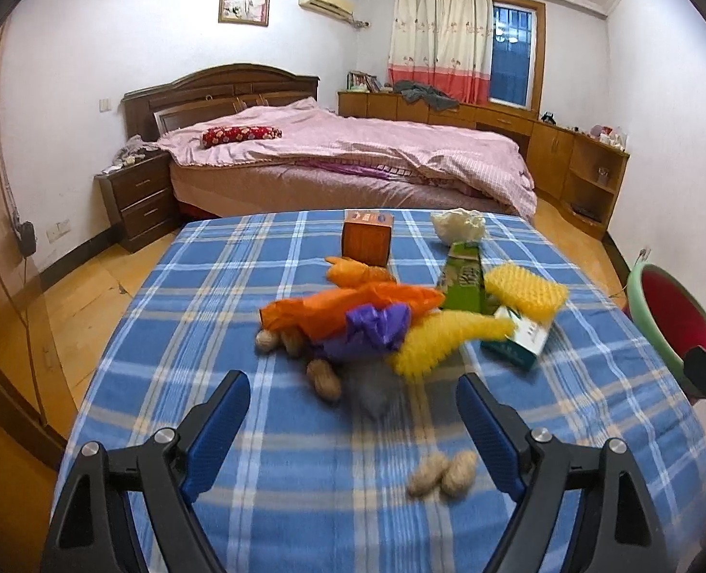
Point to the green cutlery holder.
green cutlery holder not visible
At which pixel can you see a green box, and how far away, in inches?
(463, 276), 9.5 in
Is a white-green carton visible? Answer yes or no.
yes
What is the distance between the camera and pixel (404, 127)?
roughly 72.4 in
